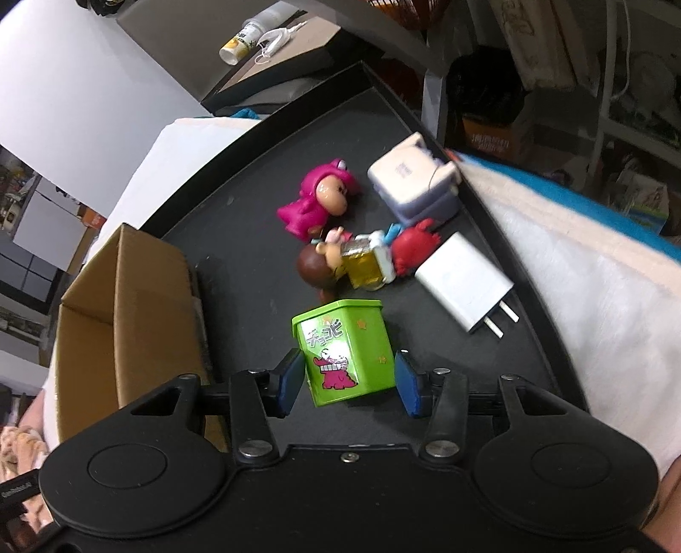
Find any figures and give the pixel. -> [336, 260]
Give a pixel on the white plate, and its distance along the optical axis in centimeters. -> No white plate in view
What's the spatial distance between the green tin @ [344, 350] and pixel [539, 152]? Use centimeters. Just the number. -> 81.9
